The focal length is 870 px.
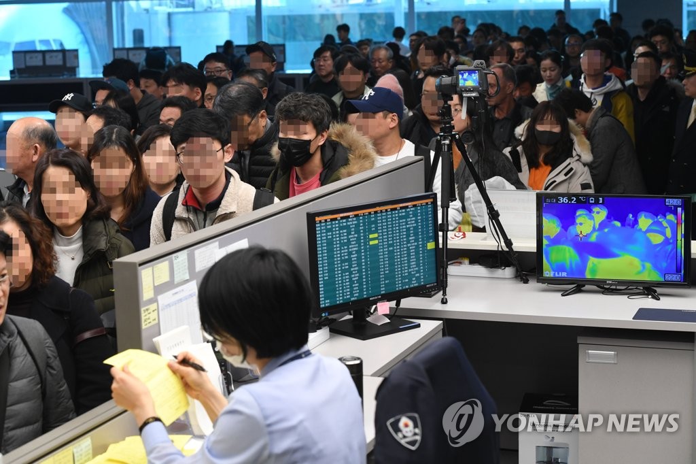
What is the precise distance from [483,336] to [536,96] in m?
4.08

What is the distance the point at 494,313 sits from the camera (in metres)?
3.29

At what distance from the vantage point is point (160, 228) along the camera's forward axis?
3.28 m

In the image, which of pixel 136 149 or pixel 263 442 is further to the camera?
pixel 136 149

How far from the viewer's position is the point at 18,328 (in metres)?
2.14

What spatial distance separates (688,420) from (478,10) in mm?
13100

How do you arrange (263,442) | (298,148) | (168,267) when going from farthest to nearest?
(298,148) → (168,267) → (263,442)

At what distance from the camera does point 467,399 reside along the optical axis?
1916 mm

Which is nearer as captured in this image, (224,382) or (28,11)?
(224,382)

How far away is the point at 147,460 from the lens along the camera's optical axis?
5.92ft

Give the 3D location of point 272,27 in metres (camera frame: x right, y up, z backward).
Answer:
(-1.37, 3.69, -15.65)

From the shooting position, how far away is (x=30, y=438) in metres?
2.11

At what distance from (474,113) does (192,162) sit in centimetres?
128

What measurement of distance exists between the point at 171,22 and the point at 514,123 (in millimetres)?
11038

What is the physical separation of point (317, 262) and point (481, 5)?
13372 mm

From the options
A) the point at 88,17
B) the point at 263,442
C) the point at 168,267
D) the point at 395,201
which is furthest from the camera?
the point at 88,17

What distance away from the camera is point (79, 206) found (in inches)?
115

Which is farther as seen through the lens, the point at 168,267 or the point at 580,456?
the point at 580,456

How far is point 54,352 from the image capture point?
220cm

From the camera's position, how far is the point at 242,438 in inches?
62.7

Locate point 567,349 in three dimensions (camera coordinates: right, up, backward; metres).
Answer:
(0.99, -0.53, -3.92)

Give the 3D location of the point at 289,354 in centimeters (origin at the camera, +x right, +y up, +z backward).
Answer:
(-11, -24, -171)

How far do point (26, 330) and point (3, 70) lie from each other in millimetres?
14782
